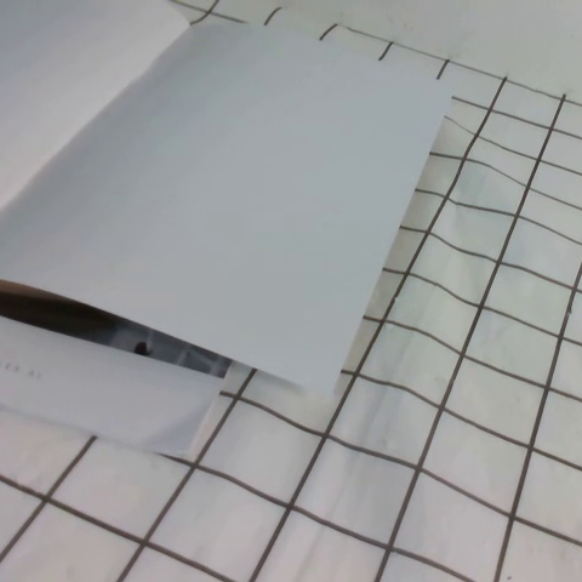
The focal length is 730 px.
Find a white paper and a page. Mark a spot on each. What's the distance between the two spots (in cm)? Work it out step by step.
White paper: pixel (123, 397), depth: about 34.4 cm
Page: pixel (226, 218), depth: about 40.5 cm
Gap in the image plane: about 9.7 cm
Depth gap = 40.5 - 34.4 = 6.1 cm
Straight-line distance = sqrt(gap in the image plane^2 + depth gap^2) = sqrt(9.7^2 + 6.1^2) = 11.5 cm
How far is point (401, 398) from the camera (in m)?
0.37
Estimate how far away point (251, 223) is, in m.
0.41
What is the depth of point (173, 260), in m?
0.38
